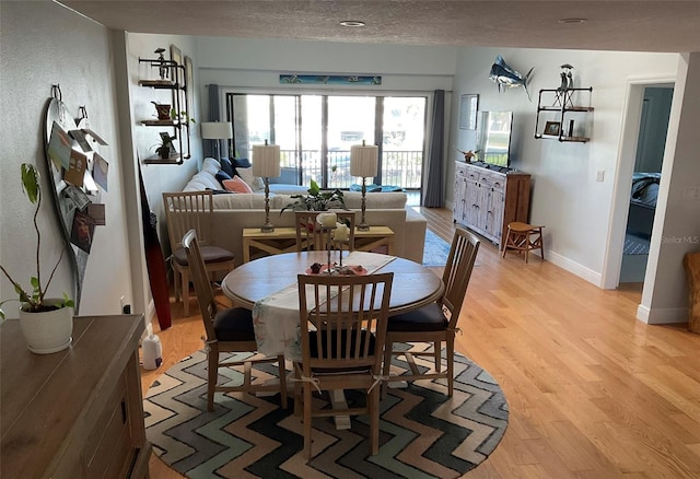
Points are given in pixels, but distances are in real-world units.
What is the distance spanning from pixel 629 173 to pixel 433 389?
10.1 feet

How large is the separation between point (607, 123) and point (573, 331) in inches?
86.3

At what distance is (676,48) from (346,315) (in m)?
3.00

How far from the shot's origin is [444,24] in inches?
107

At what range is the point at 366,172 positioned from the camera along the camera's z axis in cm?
464

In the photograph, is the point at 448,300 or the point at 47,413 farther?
the point at 448,300

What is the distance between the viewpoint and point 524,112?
21.5ft

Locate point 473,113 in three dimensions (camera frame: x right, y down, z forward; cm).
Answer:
(190, -195, 811)

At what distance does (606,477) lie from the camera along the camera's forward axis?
7.91 feet

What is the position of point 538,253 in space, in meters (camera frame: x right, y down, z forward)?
(2.25, 0.16, 6.26)

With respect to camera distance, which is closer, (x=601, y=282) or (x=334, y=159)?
(x=601, y=282)

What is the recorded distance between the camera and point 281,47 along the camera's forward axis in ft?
27.9

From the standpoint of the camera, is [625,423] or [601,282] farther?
[601,282]

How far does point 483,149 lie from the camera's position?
7.63m

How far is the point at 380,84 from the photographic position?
8984 mm

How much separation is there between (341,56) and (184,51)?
2.75 meters

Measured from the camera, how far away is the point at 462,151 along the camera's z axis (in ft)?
28.2

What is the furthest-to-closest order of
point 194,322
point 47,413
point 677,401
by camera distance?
1. point 194,322
2. point 677,401
3. point 47,413

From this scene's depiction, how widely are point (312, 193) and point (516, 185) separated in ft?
9.45

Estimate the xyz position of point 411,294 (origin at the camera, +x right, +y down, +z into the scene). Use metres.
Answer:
(0.31, 0.28, 2.66)

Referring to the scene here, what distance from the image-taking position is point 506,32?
9.59 feet

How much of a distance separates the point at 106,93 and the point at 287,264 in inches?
59.0

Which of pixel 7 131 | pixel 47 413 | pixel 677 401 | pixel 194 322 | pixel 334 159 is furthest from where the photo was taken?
pixel 334 159
